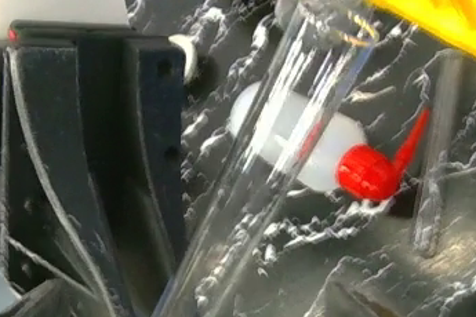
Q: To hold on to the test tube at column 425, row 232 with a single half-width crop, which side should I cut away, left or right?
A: Left.
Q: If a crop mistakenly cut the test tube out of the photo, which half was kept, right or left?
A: Left.
